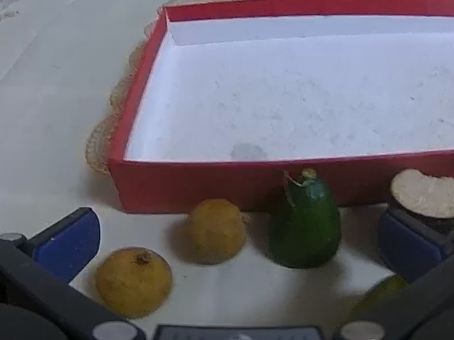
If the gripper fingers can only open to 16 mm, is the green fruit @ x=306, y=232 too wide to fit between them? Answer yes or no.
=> yes
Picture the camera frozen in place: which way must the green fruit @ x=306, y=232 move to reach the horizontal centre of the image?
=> left
